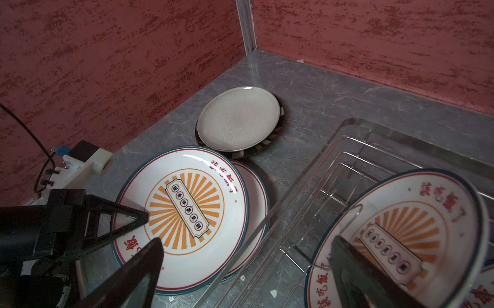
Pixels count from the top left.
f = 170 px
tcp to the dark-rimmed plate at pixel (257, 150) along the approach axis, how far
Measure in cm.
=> approximately 26.0 cm
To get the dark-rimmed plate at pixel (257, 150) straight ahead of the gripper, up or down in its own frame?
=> down
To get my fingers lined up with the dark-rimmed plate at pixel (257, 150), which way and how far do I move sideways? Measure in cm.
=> 3.2 cm right
